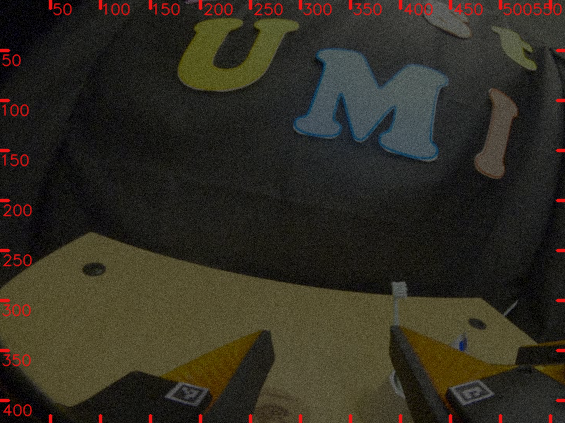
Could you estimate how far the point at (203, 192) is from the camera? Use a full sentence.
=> The depth at the point at (203, 192) is 0.714 m.
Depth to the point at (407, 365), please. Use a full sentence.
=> In this image, the depth of the point at (407, 365) is roughly 0.086 m.
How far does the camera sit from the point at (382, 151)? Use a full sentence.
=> The picture puts the point at (382, 151) at a depth of 0.630 m.
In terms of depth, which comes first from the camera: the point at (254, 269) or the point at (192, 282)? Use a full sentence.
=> In the depth comparison of the point at (254, 269) and the point at (192, 282), the closer one is the point at (192, 282).
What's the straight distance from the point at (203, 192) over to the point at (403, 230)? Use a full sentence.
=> The point at (203, 192) and the point at (403, 230) are 0.600 m apart.
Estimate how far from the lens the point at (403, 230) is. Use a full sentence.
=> The depth at the point at (403, 230) is 0.660 m.
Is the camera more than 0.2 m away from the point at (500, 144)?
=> Yes.
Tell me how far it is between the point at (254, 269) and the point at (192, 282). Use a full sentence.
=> distance from the point at (254, 269) to the point at (192, 282) is roughly 0.252 m
